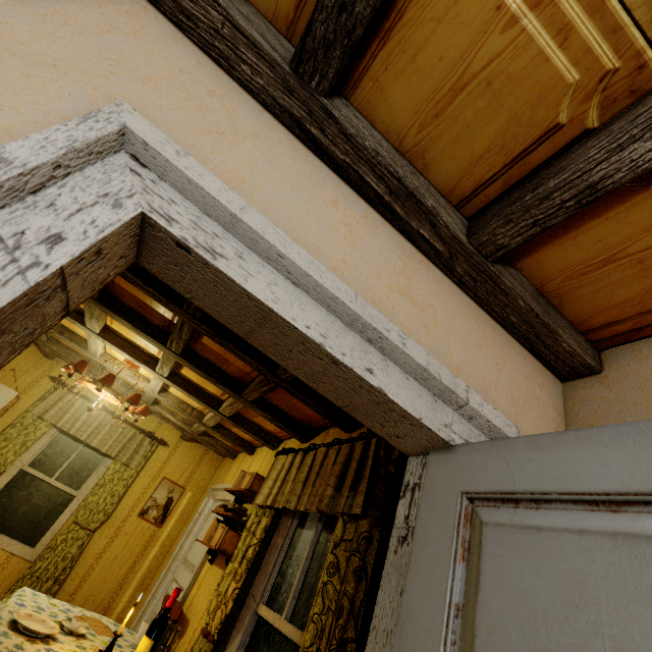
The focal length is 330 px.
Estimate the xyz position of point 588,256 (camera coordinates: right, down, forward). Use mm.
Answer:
(992, -264, 1232)

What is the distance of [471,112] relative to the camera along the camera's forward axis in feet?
3.46

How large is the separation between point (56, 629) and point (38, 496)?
12.2 feet

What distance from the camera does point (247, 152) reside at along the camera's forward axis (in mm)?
1035

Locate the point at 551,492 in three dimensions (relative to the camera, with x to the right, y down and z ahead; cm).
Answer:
(49, 36, 71)

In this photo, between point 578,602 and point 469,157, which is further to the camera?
point 469,157

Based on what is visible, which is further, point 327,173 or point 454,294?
point 454,294

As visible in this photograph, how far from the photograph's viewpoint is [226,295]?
34.9 inches

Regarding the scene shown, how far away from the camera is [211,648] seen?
2.35 meters

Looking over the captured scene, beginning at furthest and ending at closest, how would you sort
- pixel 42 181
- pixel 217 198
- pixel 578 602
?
pixel 217 198
pixel 42 181
pixel 578 602

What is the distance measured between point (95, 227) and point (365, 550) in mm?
1817

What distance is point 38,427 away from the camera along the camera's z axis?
484 centimetres

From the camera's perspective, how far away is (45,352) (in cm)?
513

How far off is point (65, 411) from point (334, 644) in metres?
5.44

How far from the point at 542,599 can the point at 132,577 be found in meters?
6.27

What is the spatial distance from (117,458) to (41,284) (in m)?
5.77

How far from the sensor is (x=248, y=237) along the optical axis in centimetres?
87

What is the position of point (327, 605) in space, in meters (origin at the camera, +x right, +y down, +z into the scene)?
(0.01, 1.42, 1.66)

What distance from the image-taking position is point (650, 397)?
4.05 ft

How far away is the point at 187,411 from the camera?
14.9 ft

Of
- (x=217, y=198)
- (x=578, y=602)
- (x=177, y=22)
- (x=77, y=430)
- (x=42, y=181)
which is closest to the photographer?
(x=578, y=602)

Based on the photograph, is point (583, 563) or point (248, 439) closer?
point (583, 563)

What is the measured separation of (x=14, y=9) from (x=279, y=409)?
10.3 ft
